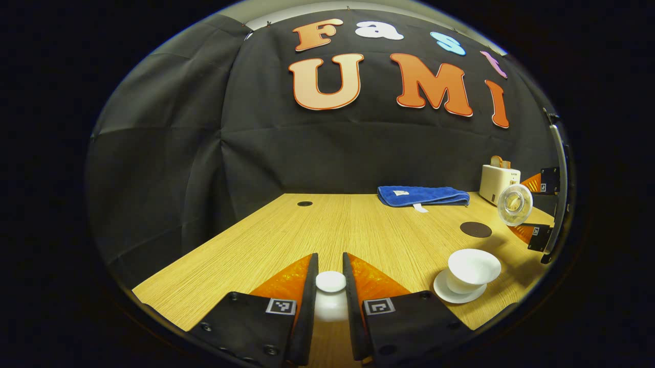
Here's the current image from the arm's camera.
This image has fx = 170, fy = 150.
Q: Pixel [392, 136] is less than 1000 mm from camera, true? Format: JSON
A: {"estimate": true}
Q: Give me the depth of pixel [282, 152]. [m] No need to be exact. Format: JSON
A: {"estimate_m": 0.67}
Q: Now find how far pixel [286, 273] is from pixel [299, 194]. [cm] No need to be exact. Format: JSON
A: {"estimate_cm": 63}
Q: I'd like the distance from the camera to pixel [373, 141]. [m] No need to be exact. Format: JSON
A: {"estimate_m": 0.60}
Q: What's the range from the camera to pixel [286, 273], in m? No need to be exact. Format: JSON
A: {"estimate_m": 0.11}
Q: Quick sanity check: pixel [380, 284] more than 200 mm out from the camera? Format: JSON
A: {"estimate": false}
